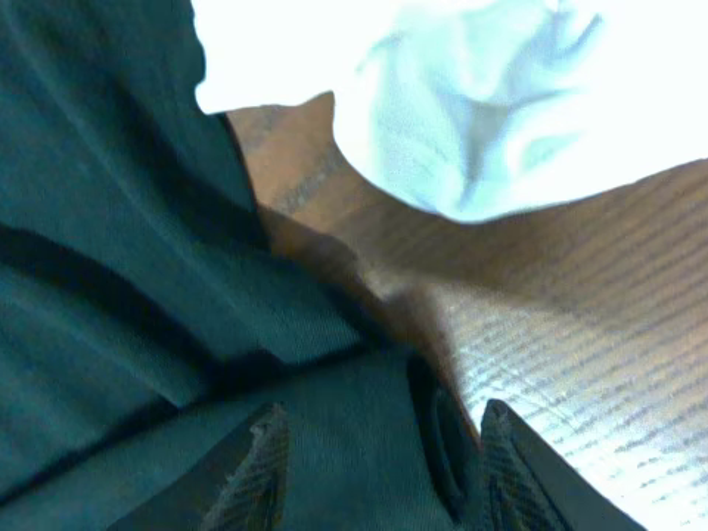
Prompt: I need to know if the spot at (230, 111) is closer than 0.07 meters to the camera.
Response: No.

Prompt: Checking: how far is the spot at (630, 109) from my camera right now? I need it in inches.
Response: I'd estimate 4.4 inches.

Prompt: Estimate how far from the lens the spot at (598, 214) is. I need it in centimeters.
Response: I'd say 12.5 centimeters.

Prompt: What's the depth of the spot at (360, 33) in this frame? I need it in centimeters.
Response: Roughly 13.1 centimeters from the viewpoint.

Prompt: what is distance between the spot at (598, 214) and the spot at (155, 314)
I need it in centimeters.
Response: Around 14.6 centimeters.

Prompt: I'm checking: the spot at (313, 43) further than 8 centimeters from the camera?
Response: Yes.

